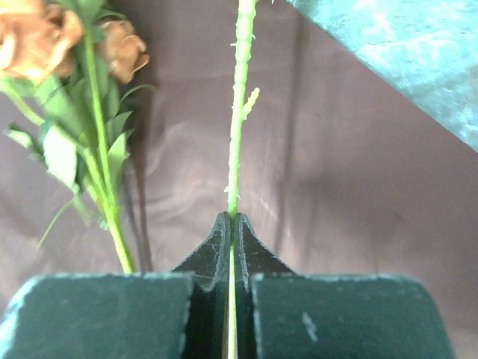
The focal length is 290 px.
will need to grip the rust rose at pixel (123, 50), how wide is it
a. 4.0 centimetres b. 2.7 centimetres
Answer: b.
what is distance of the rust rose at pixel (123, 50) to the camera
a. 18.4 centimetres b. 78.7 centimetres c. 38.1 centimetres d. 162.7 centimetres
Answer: a.
